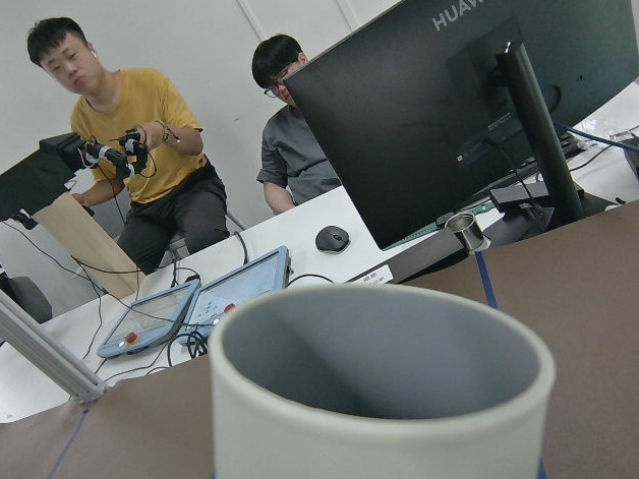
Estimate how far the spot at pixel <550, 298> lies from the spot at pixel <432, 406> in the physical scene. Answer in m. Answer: Roughly 0.479 m.
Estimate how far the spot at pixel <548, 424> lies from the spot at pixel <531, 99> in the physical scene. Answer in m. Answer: Roughly 0.413 m.
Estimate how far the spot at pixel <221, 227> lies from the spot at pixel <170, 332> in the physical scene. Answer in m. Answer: Roughly 0.650 m.
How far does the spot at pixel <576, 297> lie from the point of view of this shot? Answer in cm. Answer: Roughly 54.4 cm.
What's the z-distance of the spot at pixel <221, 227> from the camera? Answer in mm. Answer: Roughly 1794 mm.
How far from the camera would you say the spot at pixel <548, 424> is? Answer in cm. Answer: Roughly 44.9 cm.
